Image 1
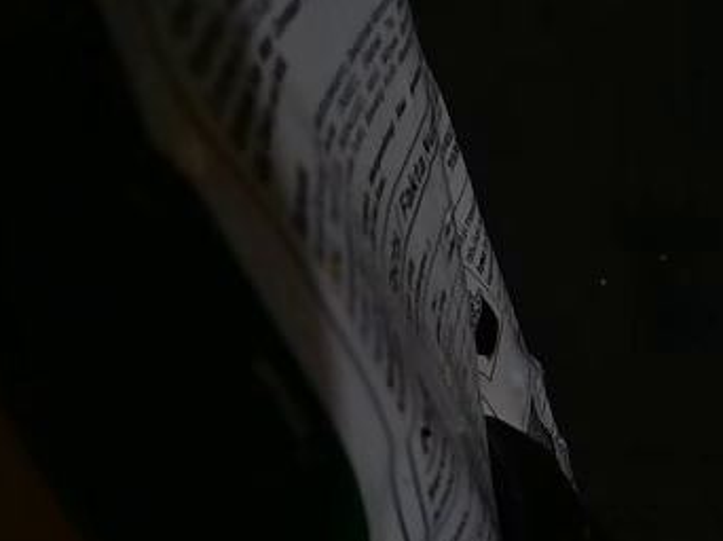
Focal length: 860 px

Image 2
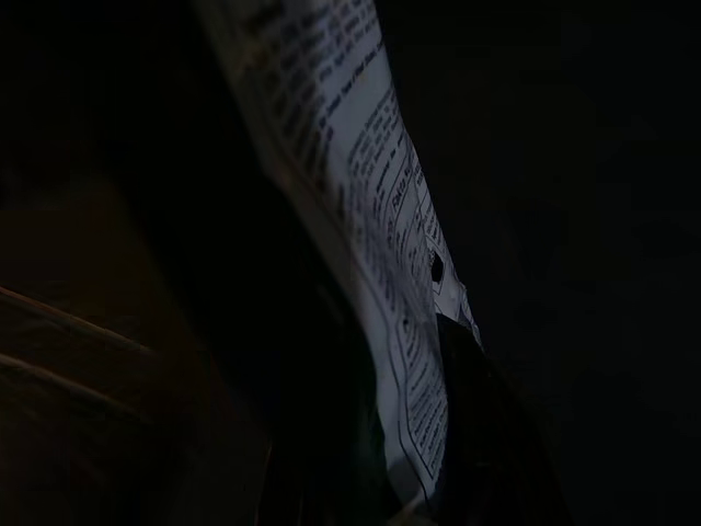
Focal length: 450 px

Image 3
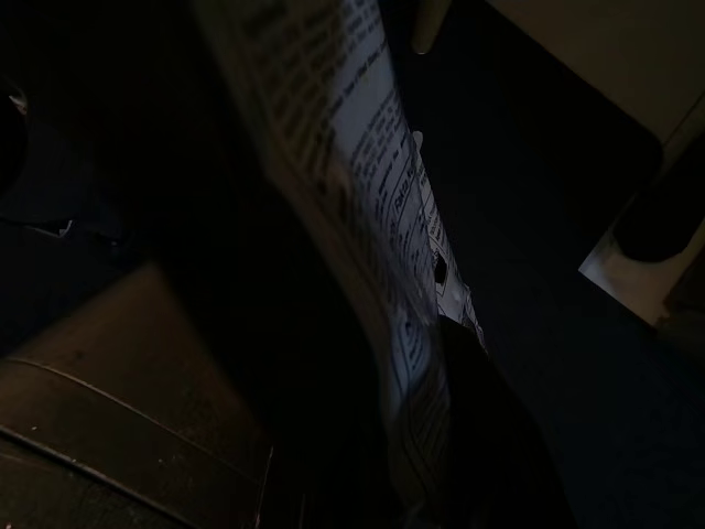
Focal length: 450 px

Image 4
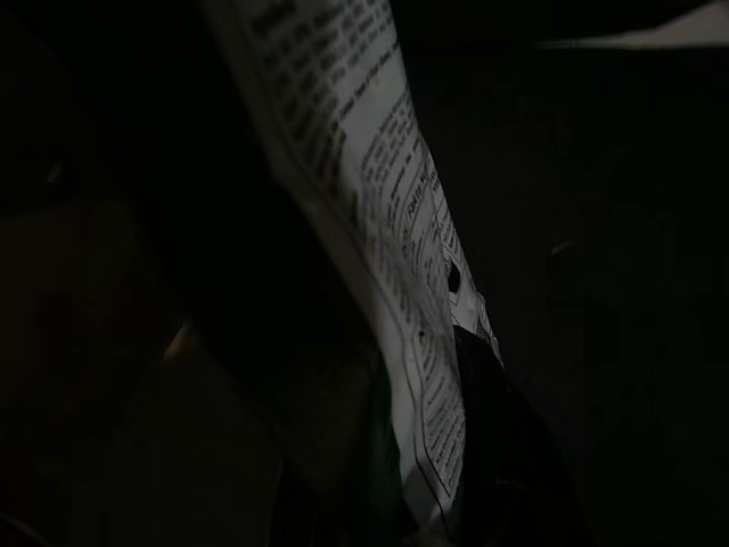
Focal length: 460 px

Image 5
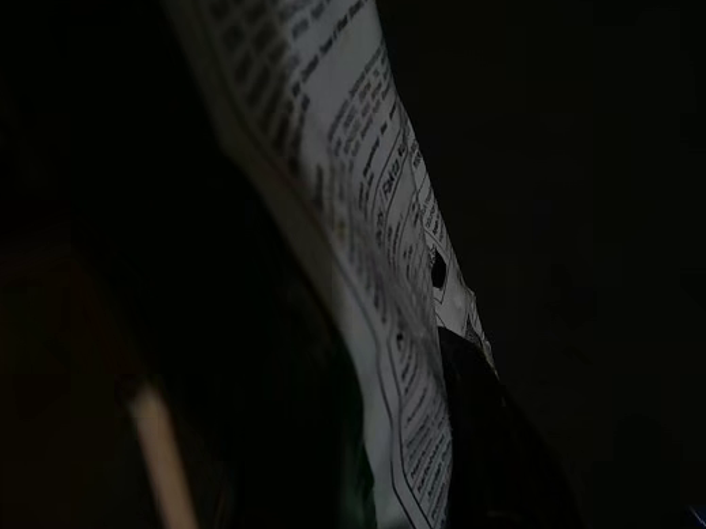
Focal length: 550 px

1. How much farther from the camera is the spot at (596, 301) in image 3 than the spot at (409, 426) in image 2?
55.0 cm
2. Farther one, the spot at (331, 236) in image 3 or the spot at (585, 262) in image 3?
the spot at (585, 262) in image 3
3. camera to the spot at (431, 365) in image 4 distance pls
approximately 6.3 cm
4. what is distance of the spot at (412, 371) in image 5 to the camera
approximately 6.5 cm
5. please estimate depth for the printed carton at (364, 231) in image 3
approximately 5.9 cm
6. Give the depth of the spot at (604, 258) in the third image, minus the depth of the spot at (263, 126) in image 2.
55.9 cm
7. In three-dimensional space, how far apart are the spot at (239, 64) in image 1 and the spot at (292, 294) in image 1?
approximately 1.5 cm
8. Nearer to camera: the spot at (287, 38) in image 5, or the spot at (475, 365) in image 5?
the spot at (287, 38) in image 5
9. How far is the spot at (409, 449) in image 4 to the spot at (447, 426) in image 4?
approximately 0.8 cm
